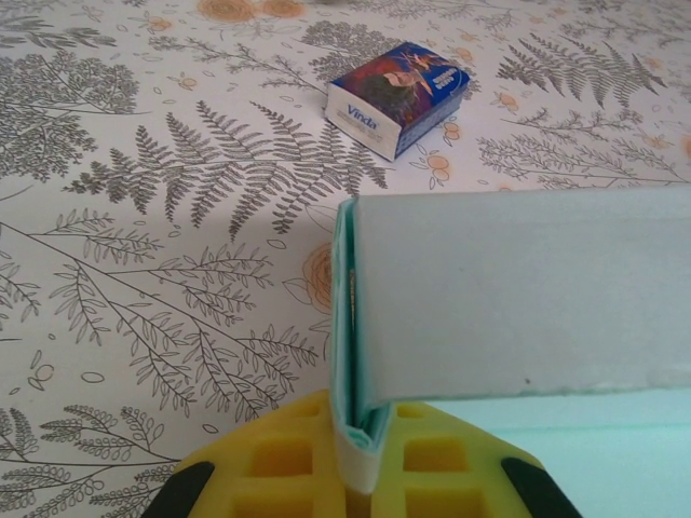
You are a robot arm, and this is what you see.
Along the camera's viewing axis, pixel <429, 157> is 249 millimeters out.
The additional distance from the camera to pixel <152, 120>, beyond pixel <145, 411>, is 81 millimeters.
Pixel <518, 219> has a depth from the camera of 66 millimeters.
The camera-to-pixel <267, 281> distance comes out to 186 millimeters.
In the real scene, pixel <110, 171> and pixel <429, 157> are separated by 171 millimeters, point to point.
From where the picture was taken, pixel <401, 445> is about 69 millimeters away.
